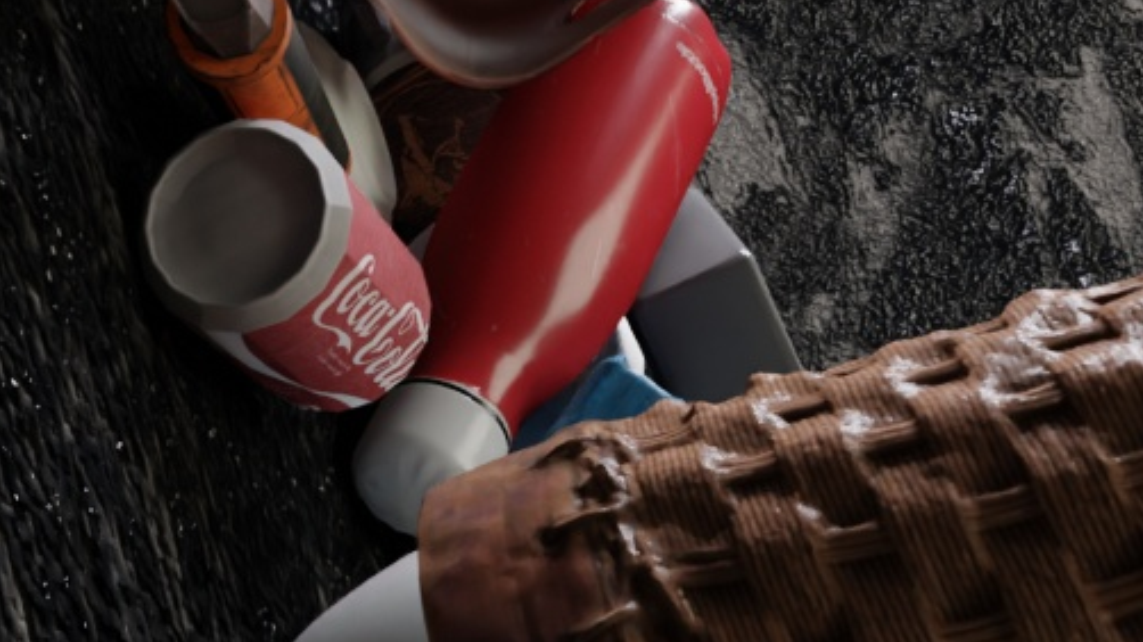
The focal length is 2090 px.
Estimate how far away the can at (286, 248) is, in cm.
52.9
